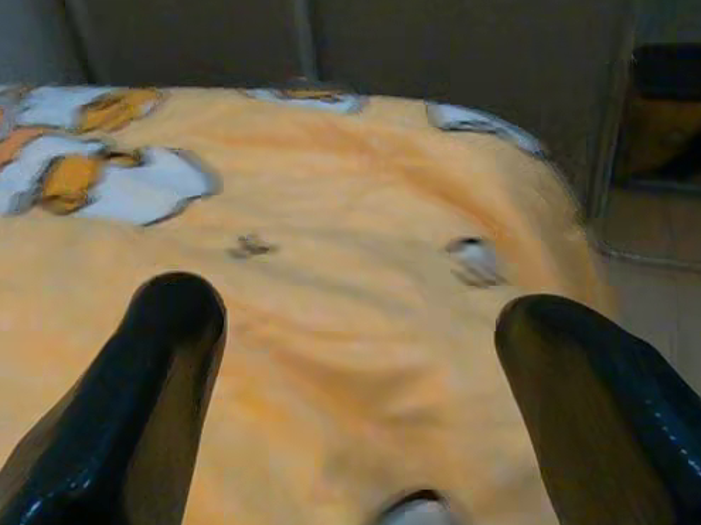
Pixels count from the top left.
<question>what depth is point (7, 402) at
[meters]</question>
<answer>around 0.267 m</answer>
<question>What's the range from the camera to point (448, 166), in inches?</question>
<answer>around 18.5 in</answer>
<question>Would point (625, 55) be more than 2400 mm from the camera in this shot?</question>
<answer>no</answer>
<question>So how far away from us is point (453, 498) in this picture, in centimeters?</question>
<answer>around 26.2 cm</answer>
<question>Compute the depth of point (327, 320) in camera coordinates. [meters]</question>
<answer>around 0.293 m</answer>
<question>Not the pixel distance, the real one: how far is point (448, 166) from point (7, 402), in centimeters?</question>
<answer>around 34.6 cm</answer>
